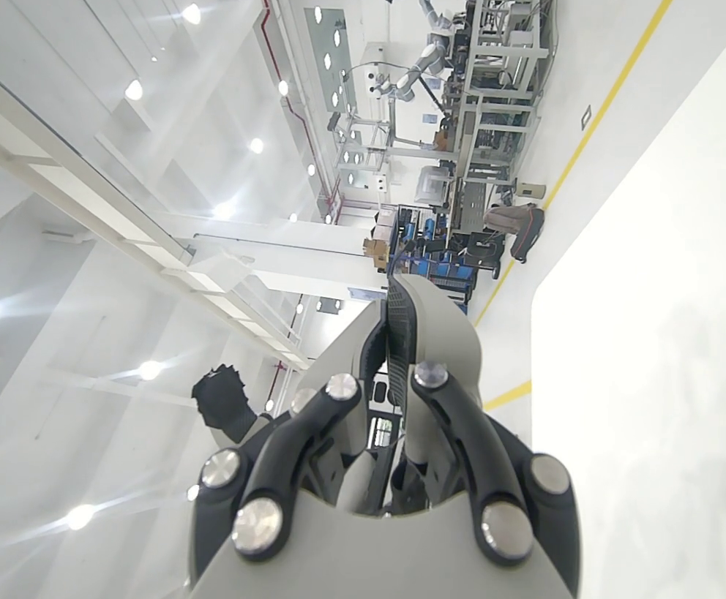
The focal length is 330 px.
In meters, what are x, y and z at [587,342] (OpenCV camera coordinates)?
(0.345, 0.066, 0.474)

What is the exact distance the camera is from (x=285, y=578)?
0.056 metres

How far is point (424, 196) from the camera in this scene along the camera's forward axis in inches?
173.23

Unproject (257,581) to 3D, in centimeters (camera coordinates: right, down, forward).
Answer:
(-1.7, 4.6, 5.5)

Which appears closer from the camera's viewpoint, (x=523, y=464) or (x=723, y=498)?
(x=523, y=464)

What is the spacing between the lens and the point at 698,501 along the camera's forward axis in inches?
10.32

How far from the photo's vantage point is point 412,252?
4884 millimetres

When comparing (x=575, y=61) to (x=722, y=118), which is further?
(x=575, y=61)

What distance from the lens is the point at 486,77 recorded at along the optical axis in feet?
11.154

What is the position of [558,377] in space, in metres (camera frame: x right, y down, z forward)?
(0.348, 0.137, 0.552)

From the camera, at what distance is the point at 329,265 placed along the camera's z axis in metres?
5.279

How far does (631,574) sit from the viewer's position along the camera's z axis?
12.76 inches

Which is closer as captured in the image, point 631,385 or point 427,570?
point 427,570

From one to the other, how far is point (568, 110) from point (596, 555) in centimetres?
293.1

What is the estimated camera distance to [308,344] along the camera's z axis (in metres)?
8.080

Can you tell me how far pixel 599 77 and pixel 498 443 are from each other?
9.003ft

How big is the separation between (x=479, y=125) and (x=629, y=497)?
371.0 cm

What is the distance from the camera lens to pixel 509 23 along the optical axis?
3.220 metres

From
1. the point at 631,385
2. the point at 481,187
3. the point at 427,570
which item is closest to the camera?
the point at 427,570

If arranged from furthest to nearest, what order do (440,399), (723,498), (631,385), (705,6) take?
1. (705,6)
2. (631,385)
3. (723,498)
4. (440,399)

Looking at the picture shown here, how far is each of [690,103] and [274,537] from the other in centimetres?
53.7

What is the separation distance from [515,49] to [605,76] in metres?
1.487

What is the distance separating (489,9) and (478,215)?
2.128 m
